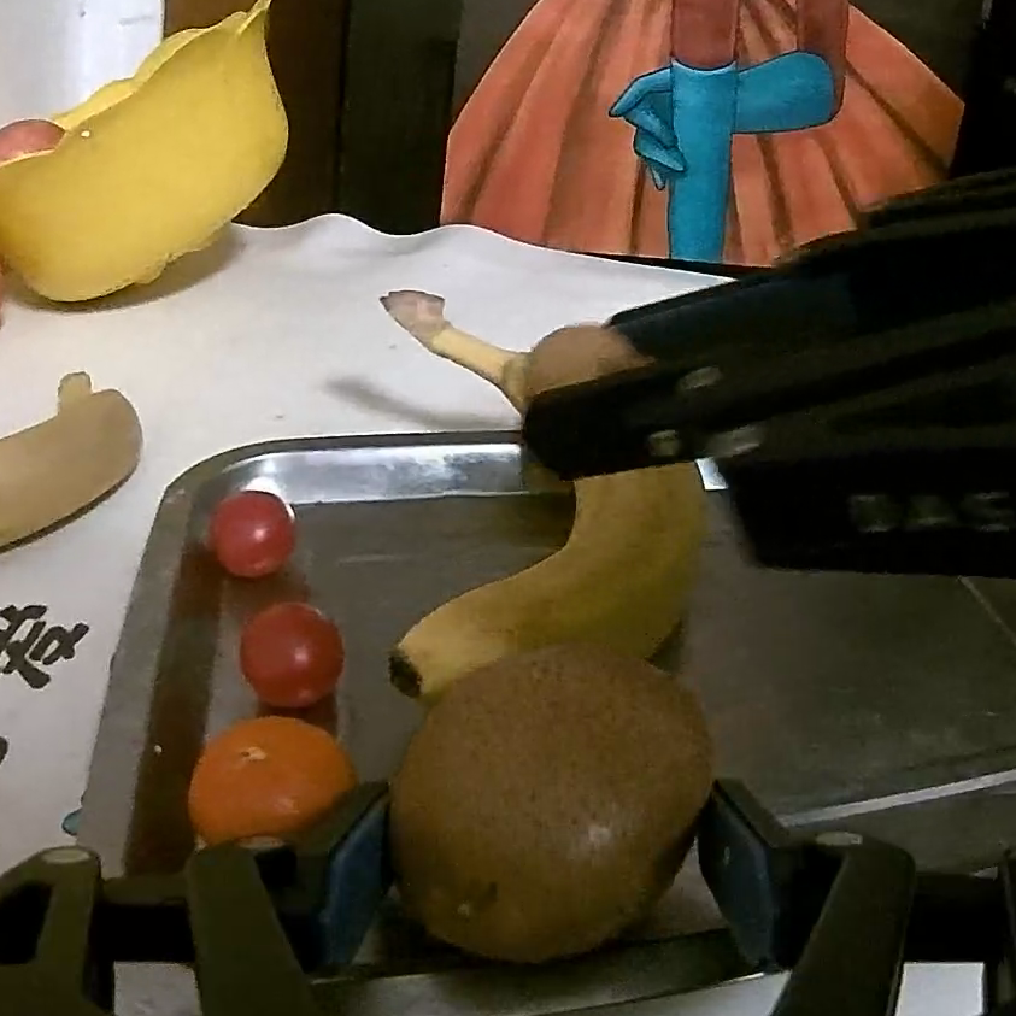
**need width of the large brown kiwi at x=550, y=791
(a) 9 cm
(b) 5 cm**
(b)

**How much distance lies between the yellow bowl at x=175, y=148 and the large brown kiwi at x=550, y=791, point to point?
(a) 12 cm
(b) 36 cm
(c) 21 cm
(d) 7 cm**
(b)

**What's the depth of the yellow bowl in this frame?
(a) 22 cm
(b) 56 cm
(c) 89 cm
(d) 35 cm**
(d)

